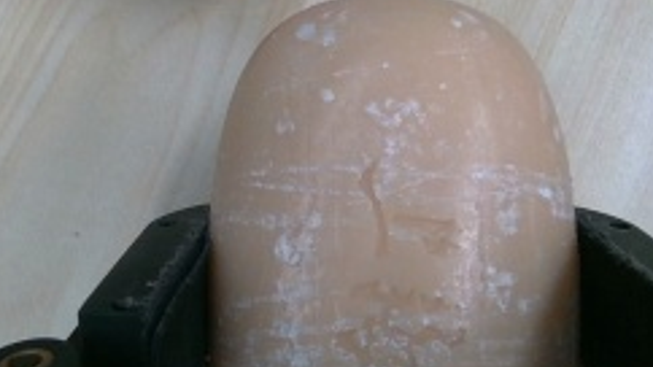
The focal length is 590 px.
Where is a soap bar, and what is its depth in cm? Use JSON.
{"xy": [395, 236], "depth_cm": 7.4}
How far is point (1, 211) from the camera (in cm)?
14.6
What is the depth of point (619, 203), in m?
0.145
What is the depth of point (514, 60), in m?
0.087
